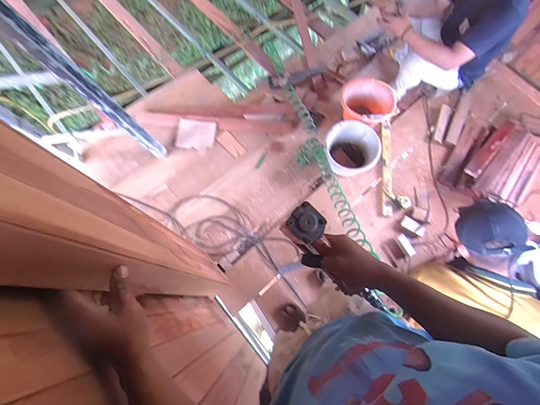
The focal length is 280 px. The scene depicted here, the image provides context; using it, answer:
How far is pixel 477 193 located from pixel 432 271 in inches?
27.23

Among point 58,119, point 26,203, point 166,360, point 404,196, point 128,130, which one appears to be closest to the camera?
point 26,203

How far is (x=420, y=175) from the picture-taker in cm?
149.5

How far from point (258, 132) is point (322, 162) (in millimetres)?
468

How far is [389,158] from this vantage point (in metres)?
1.535

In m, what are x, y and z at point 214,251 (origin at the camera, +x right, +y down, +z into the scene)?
(-0.278, 0.244, 1.431)

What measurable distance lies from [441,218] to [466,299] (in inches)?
27.08

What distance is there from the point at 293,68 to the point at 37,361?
1.829m

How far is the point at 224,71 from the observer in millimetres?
1821

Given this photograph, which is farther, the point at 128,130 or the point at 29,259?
the point at 128,130

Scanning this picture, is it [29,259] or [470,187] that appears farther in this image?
[470,187]

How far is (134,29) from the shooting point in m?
1.831

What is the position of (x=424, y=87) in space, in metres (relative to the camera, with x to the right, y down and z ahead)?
(0.845, -0.631, 1.471)

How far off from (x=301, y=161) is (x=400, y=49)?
0.858 m

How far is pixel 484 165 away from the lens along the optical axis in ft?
4.362

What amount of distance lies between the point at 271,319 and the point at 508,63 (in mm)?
1742

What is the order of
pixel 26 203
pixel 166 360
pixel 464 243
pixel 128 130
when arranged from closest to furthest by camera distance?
1. pixel 26 203
2. pixel 166 360
3. pixel 464 243
4. pixel 128 130

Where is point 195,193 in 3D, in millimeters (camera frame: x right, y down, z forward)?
(-398, -51, 1531)

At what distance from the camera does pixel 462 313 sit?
388 millimetres

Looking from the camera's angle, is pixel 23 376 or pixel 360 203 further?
pixel 360 203

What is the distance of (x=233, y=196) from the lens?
1.511 m

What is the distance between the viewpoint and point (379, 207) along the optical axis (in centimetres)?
144.6

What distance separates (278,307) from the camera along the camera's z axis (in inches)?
51.50
